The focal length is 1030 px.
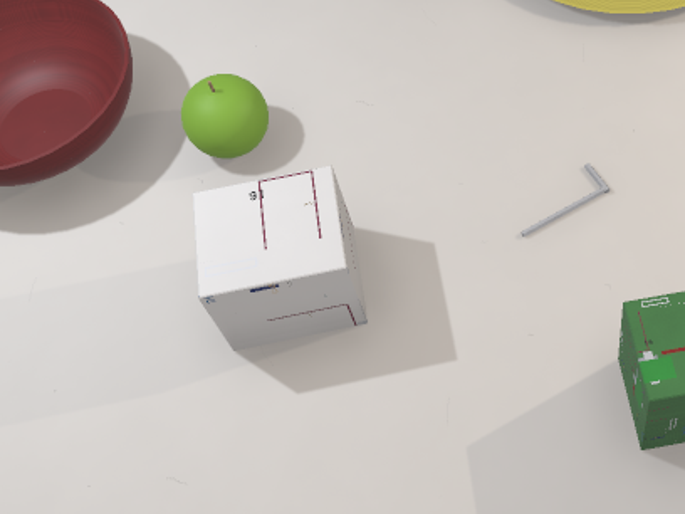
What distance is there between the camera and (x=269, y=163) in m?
0.80

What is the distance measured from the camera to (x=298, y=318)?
695mm

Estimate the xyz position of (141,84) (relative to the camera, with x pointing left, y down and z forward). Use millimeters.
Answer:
(160, -139, 865)

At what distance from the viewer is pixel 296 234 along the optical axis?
66.7 centimetres

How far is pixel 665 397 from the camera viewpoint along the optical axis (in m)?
0.56

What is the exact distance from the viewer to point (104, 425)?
2.343ft

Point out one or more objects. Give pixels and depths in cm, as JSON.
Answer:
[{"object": "bowl", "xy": [12, 86], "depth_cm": 87.8}, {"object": "hex key", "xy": [573, 205], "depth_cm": 72.4}]

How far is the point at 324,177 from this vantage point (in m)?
0.69

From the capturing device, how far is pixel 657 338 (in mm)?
578

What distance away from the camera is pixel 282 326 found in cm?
70.2

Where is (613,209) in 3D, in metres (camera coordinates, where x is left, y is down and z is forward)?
(-0.195, -0.035, 0.721)
